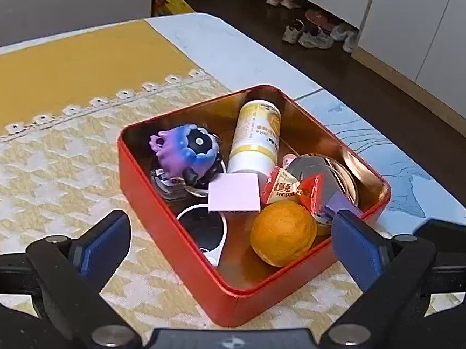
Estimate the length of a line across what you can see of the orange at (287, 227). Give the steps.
Real size ≈ 5.1 cm
Opposite edges: (255, 252), (308, 212)
Size in pixels = √((308 - 255)² + (252 - 212)²) = 66 px
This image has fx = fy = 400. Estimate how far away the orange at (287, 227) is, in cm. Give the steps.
Depth = focal length × real size / size in pixels = 400 × 5.1 / 66 = 30.9 cm
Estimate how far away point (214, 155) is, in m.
0.33
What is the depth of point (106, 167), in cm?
38.1
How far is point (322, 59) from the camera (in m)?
2.15
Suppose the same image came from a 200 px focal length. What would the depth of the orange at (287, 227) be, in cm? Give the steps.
Depth = focal length × real size / size in pixels = 200 × 5.1 / 66 = 15.5 cm
